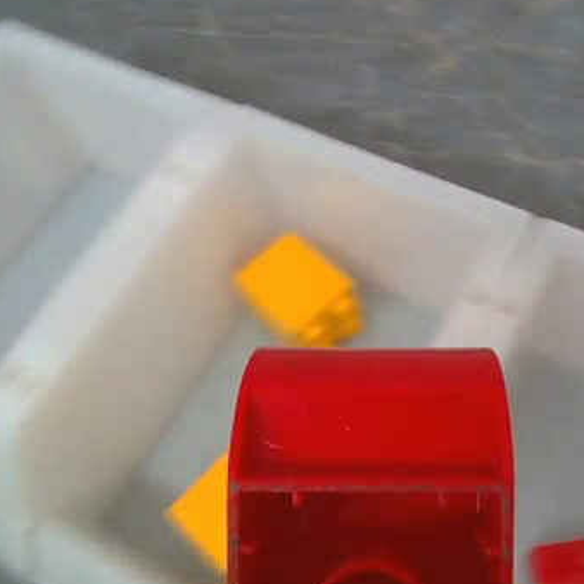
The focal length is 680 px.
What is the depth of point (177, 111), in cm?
25.2
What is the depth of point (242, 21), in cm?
38.0
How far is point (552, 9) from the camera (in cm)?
36.3
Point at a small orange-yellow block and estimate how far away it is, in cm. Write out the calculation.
Position in the image: (294, 287)
Endpoints: (261, 252), (347, 338)
Size in pixels = √((347 − 261)² + (338 − 252)²) = 122 px
Actual size ≈ 4.9 cm
Distance = focal length × actual size / size in pixels = 680 × 4.9 / 122 = 27.3 cm
